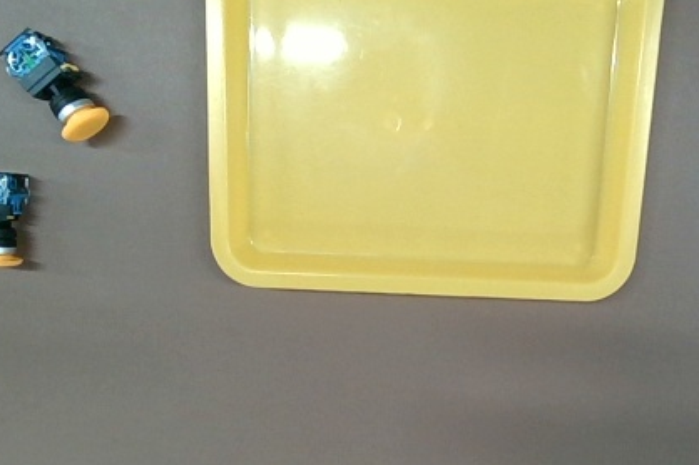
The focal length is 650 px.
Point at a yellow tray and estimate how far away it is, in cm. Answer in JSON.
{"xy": [428, 99], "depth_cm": 51.1}
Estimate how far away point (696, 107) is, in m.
0.51
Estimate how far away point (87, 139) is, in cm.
52.4
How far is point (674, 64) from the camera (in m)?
0.50
